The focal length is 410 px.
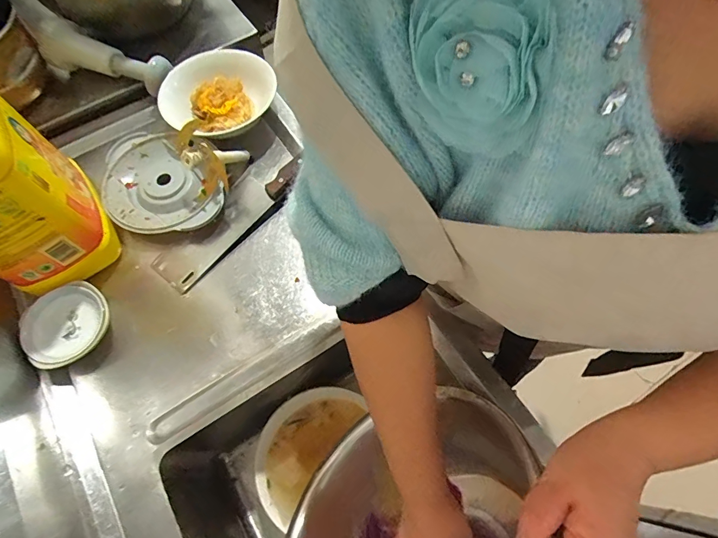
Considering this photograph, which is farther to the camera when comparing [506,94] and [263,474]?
[263,474]

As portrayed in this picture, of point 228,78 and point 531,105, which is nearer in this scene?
point 531,105

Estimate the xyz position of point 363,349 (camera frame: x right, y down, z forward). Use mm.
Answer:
(4, 68, 347)

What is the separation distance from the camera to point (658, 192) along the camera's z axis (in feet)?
0.597

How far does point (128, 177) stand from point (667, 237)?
627mm

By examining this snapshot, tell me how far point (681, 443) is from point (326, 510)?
1.111 feet

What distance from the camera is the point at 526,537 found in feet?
0.896

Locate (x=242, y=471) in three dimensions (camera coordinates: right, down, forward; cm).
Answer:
(-17.7, 30.6, 62.1)

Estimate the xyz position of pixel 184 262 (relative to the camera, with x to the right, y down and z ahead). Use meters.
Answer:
(-0.234, -0.009, 0.549)

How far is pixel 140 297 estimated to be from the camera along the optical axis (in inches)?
21.11

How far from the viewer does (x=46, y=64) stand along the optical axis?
0.594 metres

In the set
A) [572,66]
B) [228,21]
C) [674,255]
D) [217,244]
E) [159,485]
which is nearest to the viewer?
[572,66]

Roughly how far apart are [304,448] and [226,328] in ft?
0.687

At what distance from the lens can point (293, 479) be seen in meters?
0.563

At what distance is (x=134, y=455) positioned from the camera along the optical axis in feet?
1.509

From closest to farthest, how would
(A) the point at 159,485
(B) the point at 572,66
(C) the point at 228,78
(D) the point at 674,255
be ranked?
(B) the point at 572,66 < (D) the point at 674,255 < (A) the point at 159,485 < (C) the point at 228,78

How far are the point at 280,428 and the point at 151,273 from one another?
0.277m

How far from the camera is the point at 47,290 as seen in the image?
1.665 ft

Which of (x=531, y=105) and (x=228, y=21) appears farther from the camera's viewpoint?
(x=228, y=21)

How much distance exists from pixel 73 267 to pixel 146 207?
0.120 metres

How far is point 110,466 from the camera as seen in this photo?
0.455 meters

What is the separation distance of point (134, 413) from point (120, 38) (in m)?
0.523

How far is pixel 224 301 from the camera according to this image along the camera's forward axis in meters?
0.526
